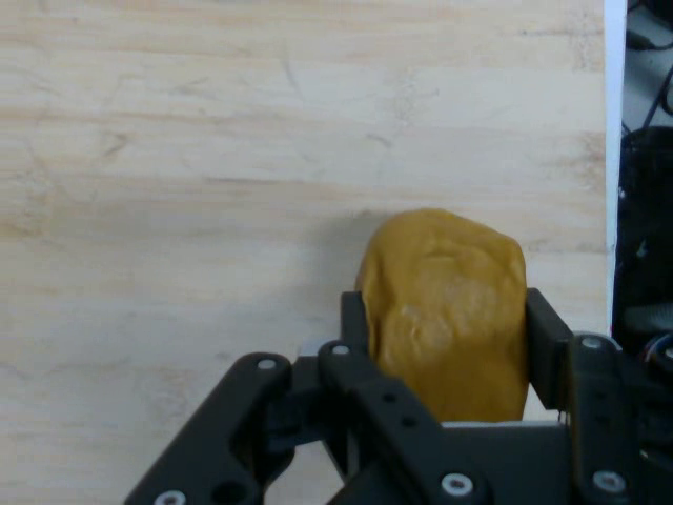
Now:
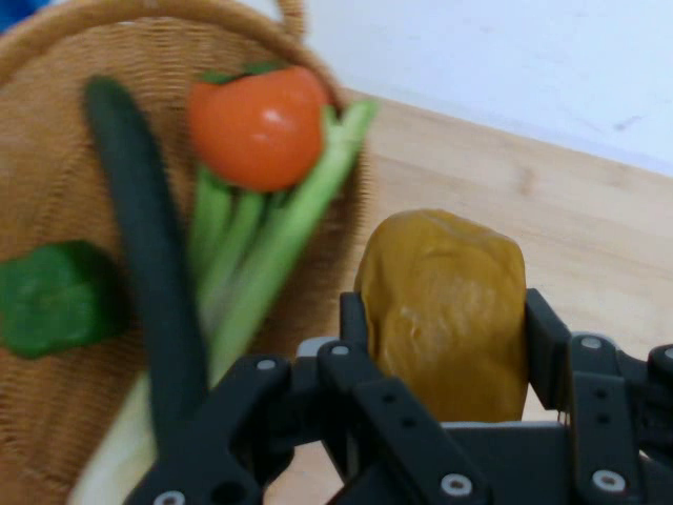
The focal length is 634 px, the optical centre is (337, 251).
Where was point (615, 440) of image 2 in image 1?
on the gripper
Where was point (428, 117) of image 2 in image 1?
out of view
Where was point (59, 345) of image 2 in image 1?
out of view
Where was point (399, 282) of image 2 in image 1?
moved
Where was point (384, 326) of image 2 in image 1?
moved
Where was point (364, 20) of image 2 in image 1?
out of view
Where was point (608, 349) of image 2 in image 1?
on the gripper
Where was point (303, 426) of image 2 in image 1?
on the gripper
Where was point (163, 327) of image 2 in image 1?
out of view
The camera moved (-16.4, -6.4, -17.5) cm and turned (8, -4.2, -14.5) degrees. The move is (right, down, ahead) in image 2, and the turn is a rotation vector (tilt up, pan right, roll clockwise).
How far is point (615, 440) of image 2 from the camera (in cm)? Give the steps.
Same point in image 1: it moves with the camera, so can't triangulate
Depth ≈ 10.3 cm
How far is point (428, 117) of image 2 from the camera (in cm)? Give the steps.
Same point in image 1: out of view, so can't triangulate
Depth ≈ 47.4 cm
